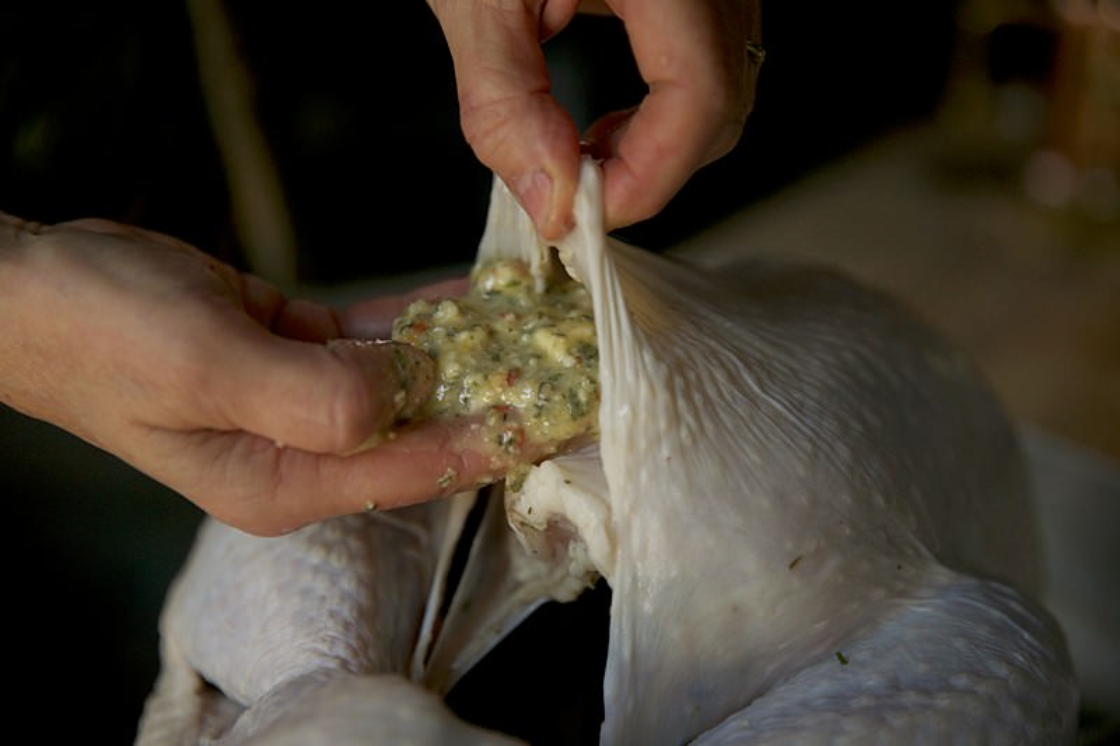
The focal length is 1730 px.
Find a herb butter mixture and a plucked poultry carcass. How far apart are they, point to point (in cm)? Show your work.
Herb butter mixture: pixel (511, 354), depth ≈ 56.6 cm
Plucked poultry carcass: pixel (697, 525), depth ≈ 53.2 cm
Difference across the image ≈ 7.9 cm
Depth difference = 56.6 − 53.2 = 3.4 cm
Distance = √(difference across the image² + depth difference²) = √(7.9² + 3.4²) = 8.6 cm
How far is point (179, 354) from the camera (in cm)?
51.7
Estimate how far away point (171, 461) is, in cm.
55.3
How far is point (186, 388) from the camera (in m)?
0.521
